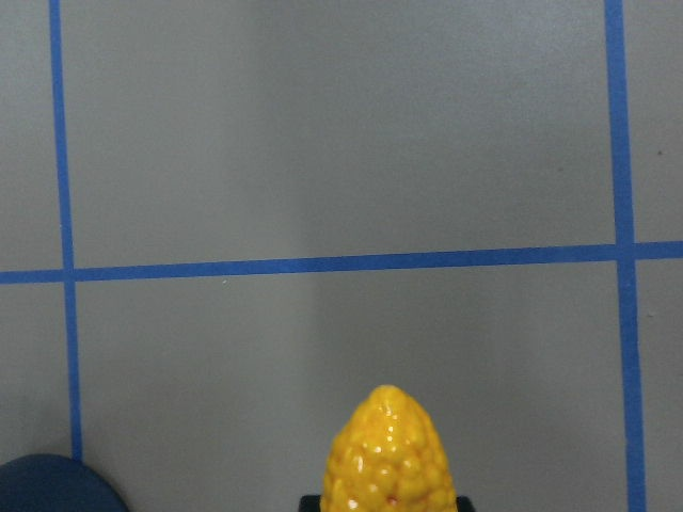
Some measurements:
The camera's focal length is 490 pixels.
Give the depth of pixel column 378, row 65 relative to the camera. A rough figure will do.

327 mm

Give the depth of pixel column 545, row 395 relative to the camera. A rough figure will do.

304 mm

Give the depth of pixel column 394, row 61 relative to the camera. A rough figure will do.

325 mm

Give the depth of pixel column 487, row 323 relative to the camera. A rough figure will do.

313 mm

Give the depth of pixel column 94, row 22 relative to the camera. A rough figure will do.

378 mm

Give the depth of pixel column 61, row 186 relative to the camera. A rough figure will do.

387 mm

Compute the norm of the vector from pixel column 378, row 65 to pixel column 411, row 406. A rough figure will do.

246 mm

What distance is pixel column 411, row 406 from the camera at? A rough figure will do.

152 mm

